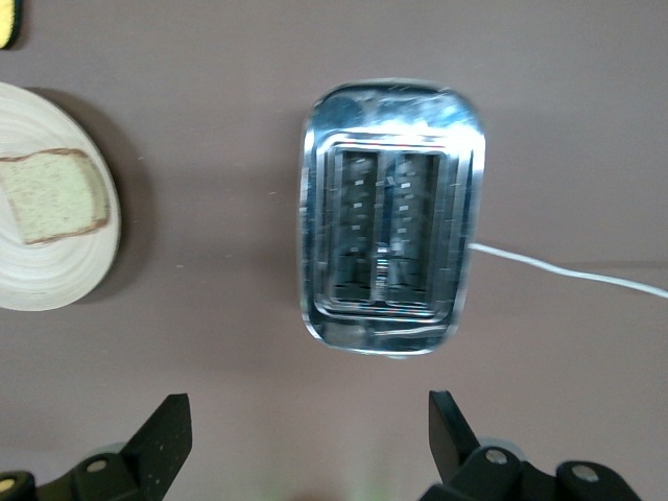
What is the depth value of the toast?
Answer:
Somewhere near 51.8 cm.
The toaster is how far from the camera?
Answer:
Depth: 36.3 cm.
